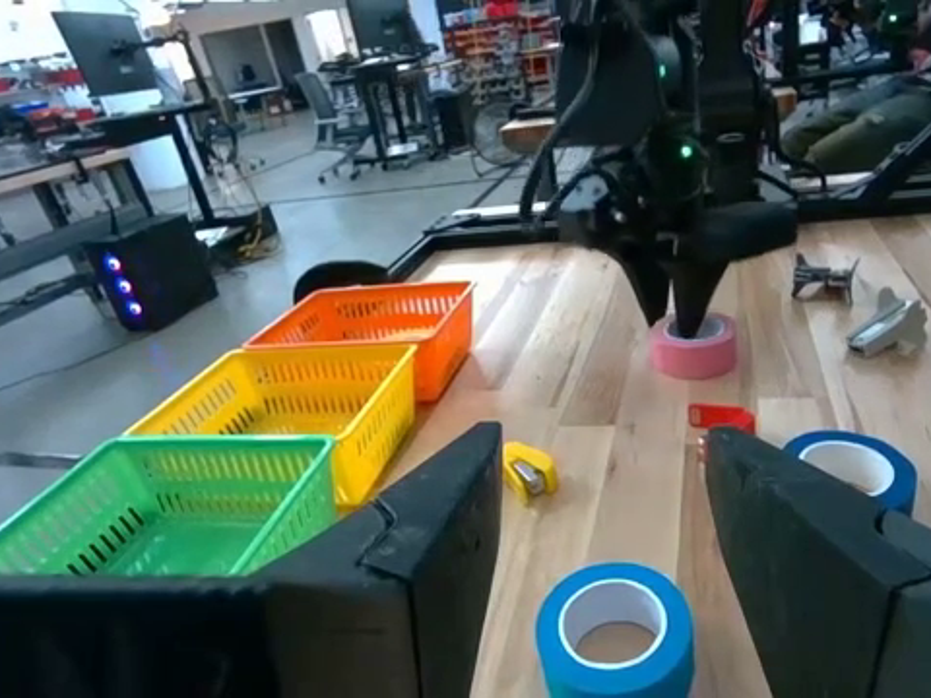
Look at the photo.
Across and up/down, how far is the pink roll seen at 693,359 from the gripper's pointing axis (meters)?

It's 0.088 meters to the right and 0.097 meters down.

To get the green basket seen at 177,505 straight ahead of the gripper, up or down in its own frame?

Move the gripper down.

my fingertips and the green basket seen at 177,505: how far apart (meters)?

0.357 meters, roughly.

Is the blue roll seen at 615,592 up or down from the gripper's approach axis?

Shift down.

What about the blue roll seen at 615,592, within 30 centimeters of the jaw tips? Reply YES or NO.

YES

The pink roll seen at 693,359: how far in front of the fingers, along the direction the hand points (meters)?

The pink roll seen at 693,359: 0.313 meters.

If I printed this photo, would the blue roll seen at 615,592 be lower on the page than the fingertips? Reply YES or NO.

YES.

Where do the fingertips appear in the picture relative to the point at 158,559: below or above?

In the picture, the fingertips are above the point at 158,559.

